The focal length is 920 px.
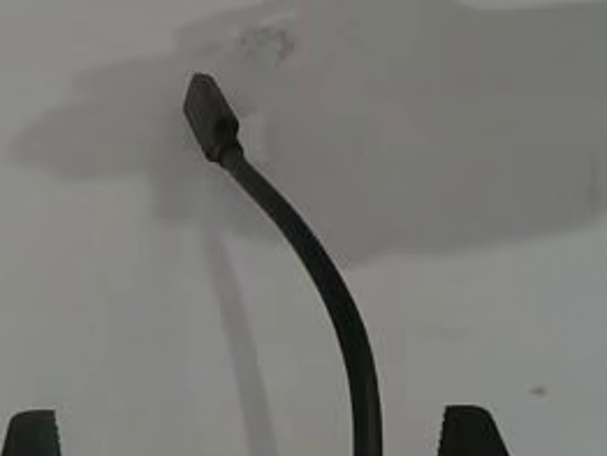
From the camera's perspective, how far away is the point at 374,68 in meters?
0.294

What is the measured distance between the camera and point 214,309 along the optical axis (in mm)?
237

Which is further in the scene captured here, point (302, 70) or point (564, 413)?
point (302, 70)

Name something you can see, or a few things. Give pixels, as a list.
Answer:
- cable (330,269)

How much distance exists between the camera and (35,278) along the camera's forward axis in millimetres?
246

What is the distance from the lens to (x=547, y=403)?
218mm

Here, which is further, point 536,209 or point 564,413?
point 536,209

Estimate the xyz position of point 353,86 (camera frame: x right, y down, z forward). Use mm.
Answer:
(15, -42, 288)

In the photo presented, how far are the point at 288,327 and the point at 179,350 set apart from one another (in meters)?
0.028

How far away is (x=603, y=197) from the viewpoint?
260 millimetres

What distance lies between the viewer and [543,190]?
0.262 meters

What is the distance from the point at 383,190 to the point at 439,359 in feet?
0.185

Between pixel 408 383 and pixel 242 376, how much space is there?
0.041 meters

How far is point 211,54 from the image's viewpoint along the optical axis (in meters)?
0.299

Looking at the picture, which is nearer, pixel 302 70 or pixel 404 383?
pixel 404 383

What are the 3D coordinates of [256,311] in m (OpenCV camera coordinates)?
(-0.013, 0.022, 0.236)

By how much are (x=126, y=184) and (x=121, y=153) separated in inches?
0.48

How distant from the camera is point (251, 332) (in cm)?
23.2
